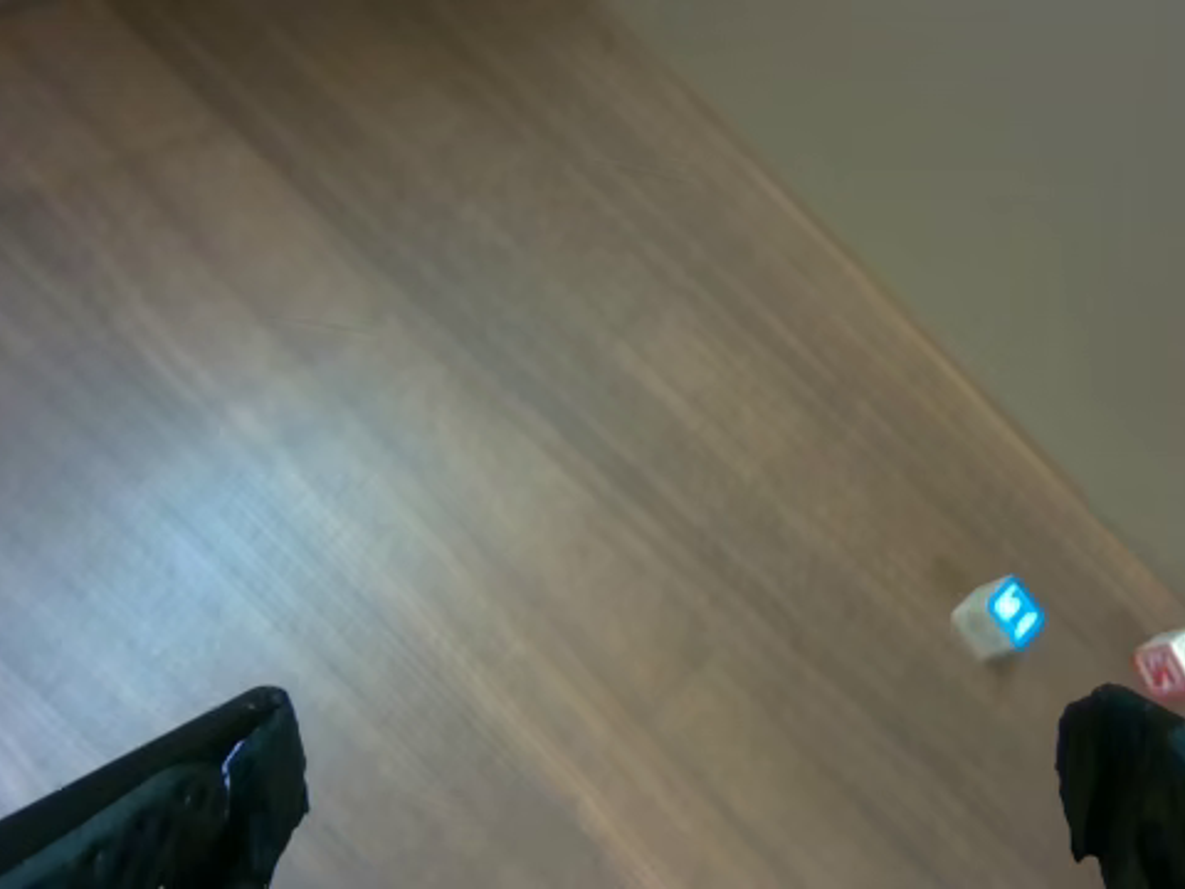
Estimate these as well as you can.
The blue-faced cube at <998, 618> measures 4.3 cm across.
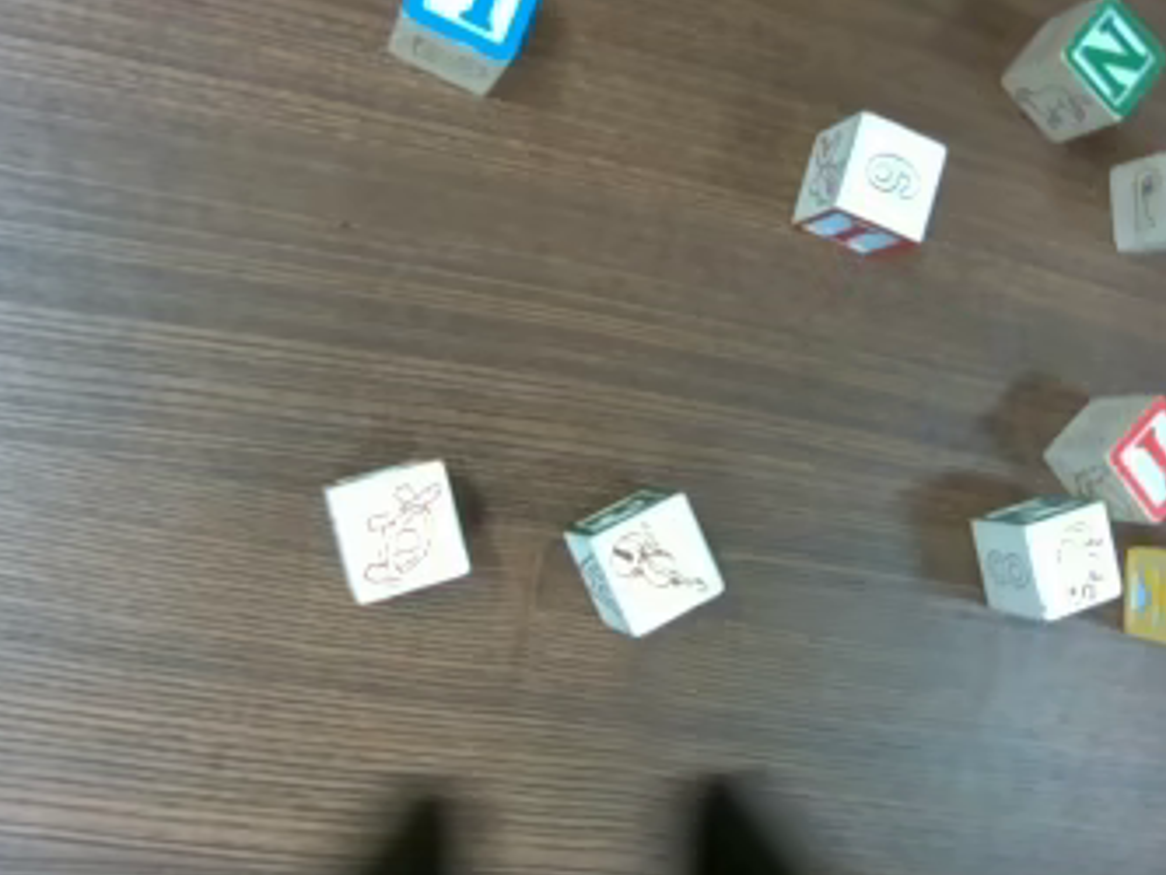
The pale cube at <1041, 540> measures 3.8 cm across.
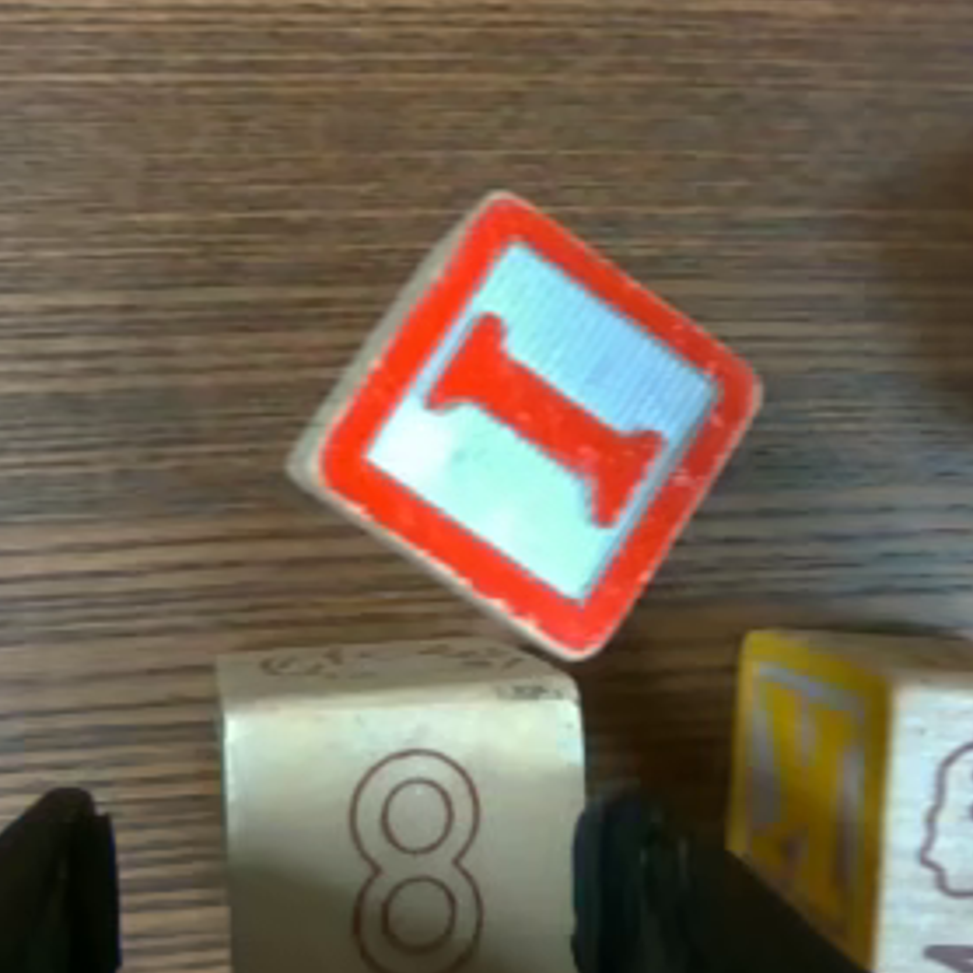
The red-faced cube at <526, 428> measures 3.1 cm across.
